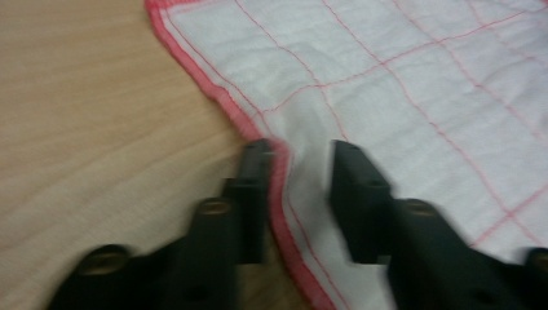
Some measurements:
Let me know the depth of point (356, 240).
The camera is 7.6 centimeters from point (356, 240).
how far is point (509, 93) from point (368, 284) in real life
Straight line: 14.6 centimeters.
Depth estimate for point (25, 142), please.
Approximately 10.6 centimeters.
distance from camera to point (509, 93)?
That's 15.7 centimeters.
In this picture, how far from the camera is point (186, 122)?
It's roughly 12.1 centimeters from the lens.
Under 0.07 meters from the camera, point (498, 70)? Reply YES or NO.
NO
